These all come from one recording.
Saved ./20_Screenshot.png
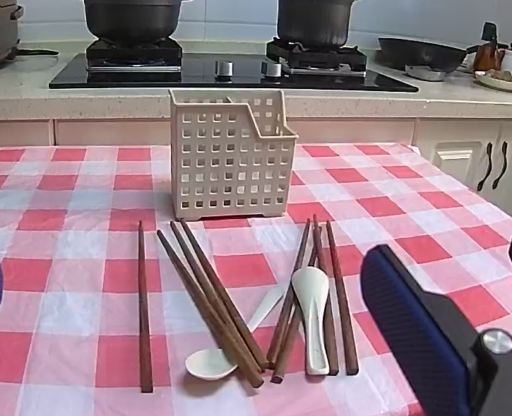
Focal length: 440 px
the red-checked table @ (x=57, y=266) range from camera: 41 cm
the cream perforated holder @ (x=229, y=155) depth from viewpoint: 50 cm
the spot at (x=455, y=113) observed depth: 89 cm
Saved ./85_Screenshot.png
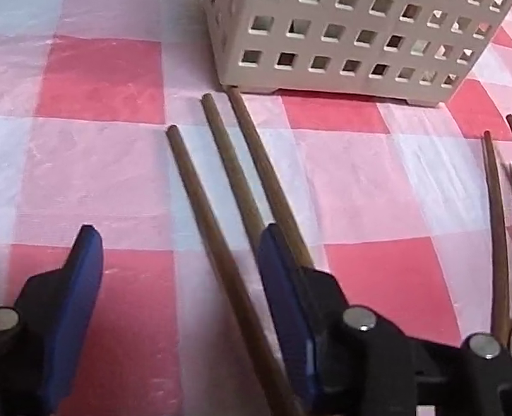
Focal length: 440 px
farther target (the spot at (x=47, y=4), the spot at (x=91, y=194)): the spot at (x=47, y=4)
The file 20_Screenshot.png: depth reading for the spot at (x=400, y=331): 10 cm
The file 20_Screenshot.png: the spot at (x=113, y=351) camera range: 32 cm
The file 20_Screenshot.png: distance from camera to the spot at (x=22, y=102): 65 cm
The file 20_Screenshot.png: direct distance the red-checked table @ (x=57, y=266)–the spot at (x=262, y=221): 25 cm
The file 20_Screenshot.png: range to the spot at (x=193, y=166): 49 cm
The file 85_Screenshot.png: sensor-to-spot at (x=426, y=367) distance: 8 cm
